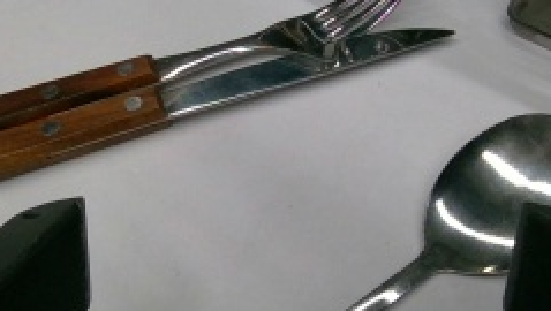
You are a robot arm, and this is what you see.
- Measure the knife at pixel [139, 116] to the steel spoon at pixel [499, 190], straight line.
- 0.107 m.
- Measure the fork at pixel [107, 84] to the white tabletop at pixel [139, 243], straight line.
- 0.060 m.
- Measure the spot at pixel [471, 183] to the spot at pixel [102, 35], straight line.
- 0.149 m.
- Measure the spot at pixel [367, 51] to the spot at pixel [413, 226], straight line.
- 0.070 m.
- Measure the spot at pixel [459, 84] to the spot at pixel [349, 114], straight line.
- 0.040 m.
